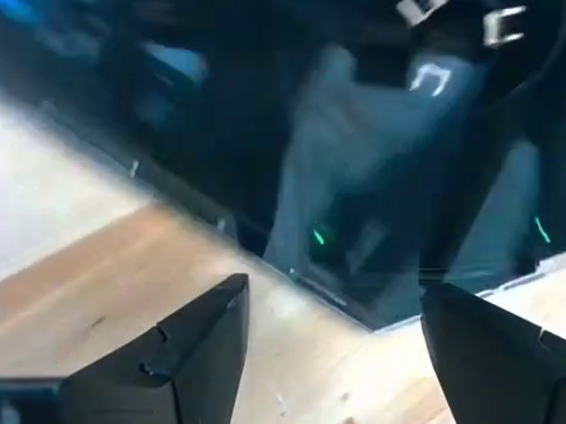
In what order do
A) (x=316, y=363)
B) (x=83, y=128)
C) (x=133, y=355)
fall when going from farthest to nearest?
1. (x=316, y=363)
2. (x=83, y=128)
3. (x=133, y=355)

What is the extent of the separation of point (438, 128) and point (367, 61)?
35 millimetres

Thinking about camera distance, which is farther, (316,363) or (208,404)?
(316,363)

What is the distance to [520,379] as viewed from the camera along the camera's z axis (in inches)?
2.54

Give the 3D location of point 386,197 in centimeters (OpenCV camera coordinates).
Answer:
(3.5, -0.5, 13.9)

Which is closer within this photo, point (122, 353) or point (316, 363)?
point (122, 353)

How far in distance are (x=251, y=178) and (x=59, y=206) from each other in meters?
0.050

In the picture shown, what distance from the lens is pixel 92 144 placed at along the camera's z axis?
106 mm

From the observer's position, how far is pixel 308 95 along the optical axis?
12.2 centimetres

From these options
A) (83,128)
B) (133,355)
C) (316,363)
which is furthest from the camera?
(316,363)

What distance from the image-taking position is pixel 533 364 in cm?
6.2

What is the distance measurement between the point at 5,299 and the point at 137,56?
6.8cm

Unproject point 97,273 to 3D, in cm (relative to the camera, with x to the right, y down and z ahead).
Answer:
(-4.9, 1.6, 11.0)

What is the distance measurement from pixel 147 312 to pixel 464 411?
3.35 inches

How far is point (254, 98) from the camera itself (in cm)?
11.8

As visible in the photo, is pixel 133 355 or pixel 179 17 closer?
pixel 133 355

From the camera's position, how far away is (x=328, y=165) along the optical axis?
5.08 inches

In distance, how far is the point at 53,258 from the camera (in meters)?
0.105

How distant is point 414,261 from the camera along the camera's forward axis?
0.492 ft

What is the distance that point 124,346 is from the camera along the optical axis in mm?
67

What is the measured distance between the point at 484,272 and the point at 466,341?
0.098 meters

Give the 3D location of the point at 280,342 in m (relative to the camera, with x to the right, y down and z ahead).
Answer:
(-0.001, 0.043, 0.135)

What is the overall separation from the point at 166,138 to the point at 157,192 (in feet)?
0.048
